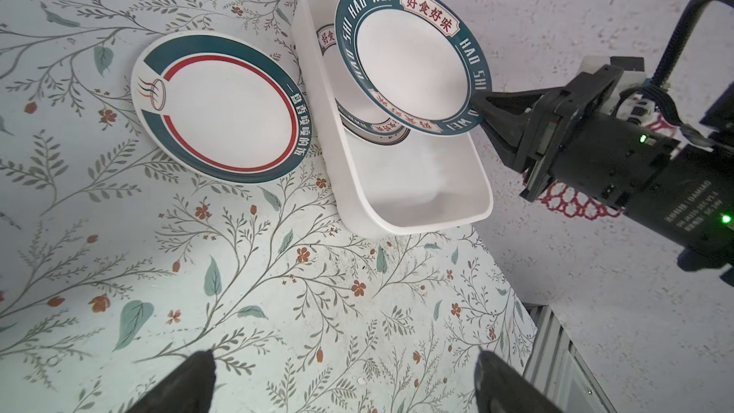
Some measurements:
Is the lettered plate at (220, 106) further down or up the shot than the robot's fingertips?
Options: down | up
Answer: up
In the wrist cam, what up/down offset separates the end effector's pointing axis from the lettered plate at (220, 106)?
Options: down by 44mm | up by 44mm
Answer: up by 44mm
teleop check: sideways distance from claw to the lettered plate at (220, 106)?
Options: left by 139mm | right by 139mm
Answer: left by 139mm
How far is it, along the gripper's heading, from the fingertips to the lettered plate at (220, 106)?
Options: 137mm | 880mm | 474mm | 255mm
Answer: 255mm
